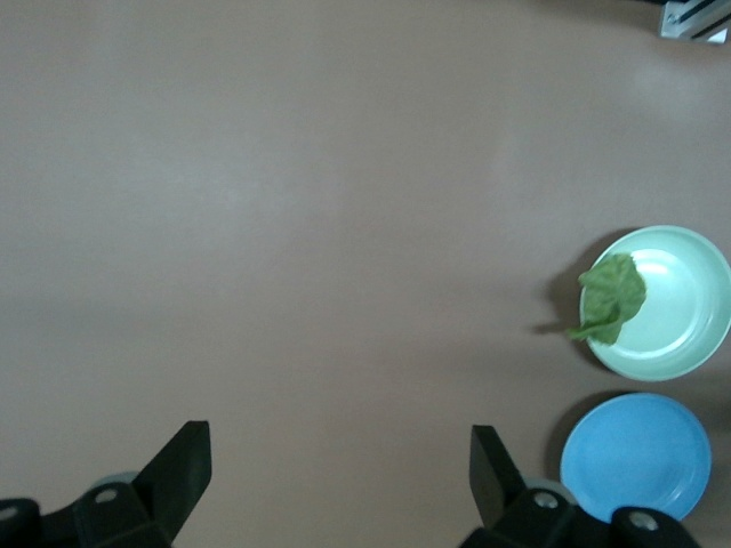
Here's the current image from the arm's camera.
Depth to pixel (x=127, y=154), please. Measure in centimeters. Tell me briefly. About 55.5 centimetres from the camera.
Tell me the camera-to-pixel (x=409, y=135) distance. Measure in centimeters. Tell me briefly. I'd say 55.5 centimetres.
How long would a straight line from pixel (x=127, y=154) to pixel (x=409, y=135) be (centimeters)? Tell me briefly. ~35.7 centimetres
